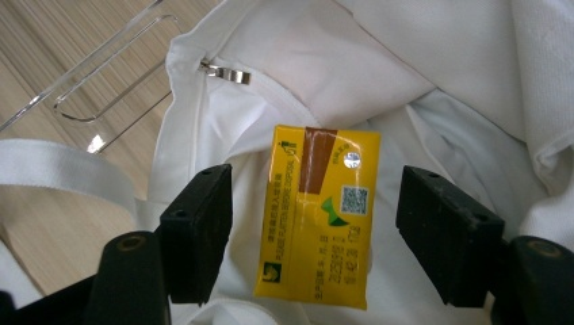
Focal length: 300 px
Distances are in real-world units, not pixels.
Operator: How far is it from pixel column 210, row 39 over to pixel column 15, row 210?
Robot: Around 0.20 m.
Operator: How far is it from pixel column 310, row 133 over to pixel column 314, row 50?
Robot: Around 0.10 m.
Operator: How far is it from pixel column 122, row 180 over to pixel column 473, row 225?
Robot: Around 0.17 m.
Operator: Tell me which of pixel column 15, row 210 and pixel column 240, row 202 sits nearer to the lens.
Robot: Pixel column 240, row 202.
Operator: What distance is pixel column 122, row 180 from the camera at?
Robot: Around 0.17 m.
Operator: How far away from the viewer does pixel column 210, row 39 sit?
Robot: Around 0.18 m.
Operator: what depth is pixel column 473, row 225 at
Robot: Around 0.07 m.
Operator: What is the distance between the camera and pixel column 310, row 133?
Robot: Around 0.11 m.
